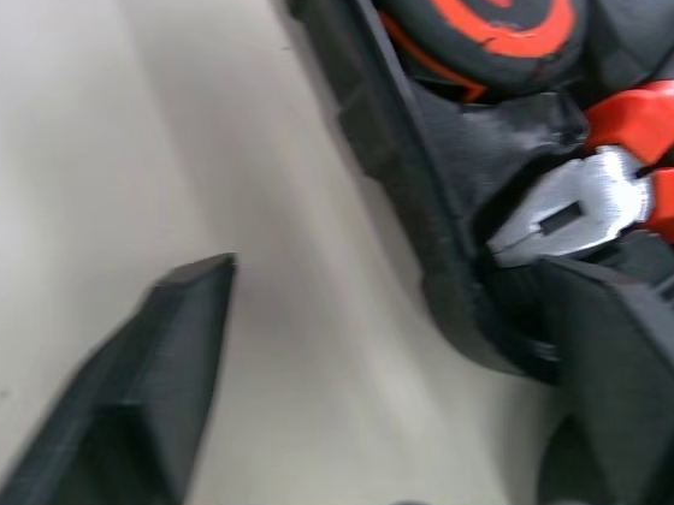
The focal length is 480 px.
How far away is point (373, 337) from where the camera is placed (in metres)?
0.114

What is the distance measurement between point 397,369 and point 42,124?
0.095 metres

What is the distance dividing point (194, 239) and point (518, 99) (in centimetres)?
8.2

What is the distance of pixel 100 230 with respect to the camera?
98mm

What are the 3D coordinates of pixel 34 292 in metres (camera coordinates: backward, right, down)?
(-0.092, -0.059, 0.008)

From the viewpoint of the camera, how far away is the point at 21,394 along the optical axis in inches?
3.47

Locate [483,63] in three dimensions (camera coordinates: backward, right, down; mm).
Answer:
(-104, 32, -42)

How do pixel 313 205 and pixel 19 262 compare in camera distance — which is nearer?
pixel 19 262

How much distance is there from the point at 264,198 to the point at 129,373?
5.6cm

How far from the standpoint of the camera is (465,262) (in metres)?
0.096

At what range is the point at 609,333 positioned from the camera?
0.246 ft

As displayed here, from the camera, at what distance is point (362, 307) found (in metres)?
0.114

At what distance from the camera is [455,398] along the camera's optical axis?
11.9cm

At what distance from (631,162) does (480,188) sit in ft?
0.147

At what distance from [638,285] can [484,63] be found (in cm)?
5.7

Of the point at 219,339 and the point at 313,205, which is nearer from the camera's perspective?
the point at 219,339

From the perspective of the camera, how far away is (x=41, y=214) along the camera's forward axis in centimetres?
9.5

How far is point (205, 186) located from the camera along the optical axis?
107 mm

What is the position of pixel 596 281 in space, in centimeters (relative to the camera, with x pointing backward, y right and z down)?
(-8.0, 4.4, 0.5)

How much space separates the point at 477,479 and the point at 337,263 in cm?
6.4
